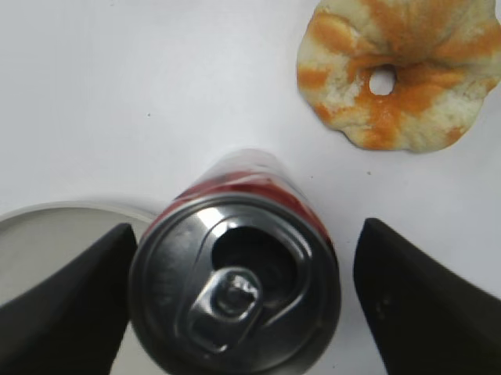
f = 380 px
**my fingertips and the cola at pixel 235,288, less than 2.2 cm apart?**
No

